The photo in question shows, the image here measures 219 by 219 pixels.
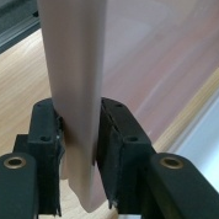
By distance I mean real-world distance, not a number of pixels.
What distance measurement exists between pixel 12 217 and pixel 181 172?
0.043m

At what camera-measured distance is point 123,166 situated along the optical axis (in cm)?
7.9

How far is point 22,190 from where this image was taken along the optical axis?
2.32 inches

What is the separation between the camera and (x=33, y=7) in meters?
1.443

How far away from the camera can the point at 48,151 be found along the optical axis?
0.073 metres

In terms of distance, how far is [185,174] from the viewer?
72 mm

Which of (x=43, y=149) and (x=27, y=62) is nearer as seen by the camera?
(x=43, y=149)

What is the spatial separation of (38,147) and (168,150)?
0.922 ft

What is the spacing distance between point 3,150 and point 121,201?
26.4 centimetres

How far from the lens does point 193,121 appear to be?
1.189 feet

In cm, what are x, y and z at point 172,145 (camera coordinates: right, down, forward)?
(7.2, 4.3, 34.1)

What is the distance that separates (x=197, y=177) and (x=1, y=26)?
4.817 ft

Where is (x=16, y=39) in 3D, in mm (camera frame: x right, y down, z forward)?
(-467, -354, 1286)

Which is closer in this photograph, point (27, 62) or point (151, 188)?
point (151, 188)

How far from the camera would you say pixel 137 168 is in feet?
0.264

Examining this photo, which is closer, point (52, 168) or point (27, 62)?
point (52, 168)

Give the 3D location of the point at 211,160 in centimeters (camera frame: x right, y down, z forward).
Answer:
(11.2, 5.8, 33.6)

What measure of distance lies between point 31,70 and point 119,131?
1.097 feet

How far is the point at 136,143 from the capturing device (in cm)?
7.9

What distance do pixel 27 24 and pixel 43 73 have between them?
1.107 meters

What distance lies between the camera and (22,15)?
4.601ft
